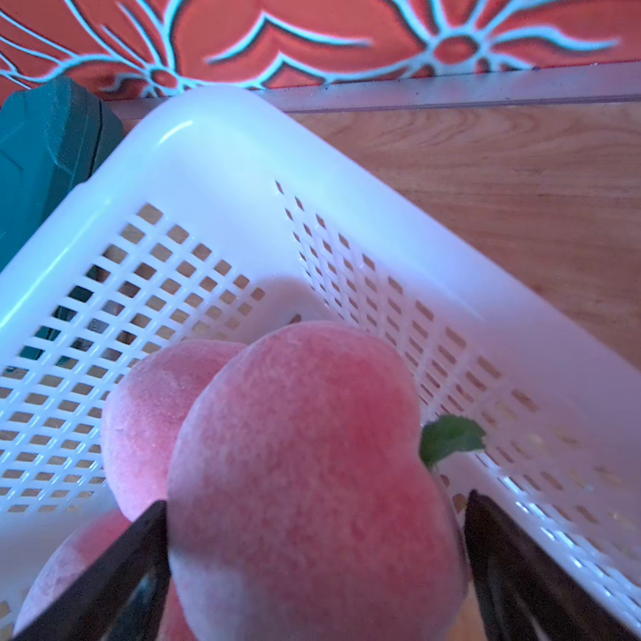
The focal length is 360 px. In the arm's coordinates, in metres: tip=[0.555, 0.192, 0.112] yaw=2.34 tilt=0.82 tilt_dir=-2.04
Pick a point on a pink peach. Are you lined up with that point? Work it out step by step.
Pink peach: at (307, 443)
Where the gripper would land if lowered vertically: (322, 518)
Offset right in the picture ≈ 0.007 m, ignoring height (the point only appears left of the landing spot because of the viewpoint)
Offset up in the picture ≈ 0.018 m
Picture right, in the arm's axes = (cos(yaw), sin(yaw)) = (cos(2.34), sin(2.34)) = (-0.696, 0.718)
Picture up, in the arm's axes = (-sin(yaw), cos(yaw)) = (-0.718, -0.696)
Move = offset right · picture right + offset up · picture up = 0.007 · (-0.696, 0.718) + 0.018 · (-0.718, -0.696) = (-0.018, -0.008) m
Goal = tip + move = (0.555, 0.192) + (-0.018, -0.008) = (0.537, 0.184) m
Length of the move = √((-0.018)² + (-0.008)²) = 0.01970 m
Lined up (within 0.02 m)? 0.01970 < 0.02, so yes
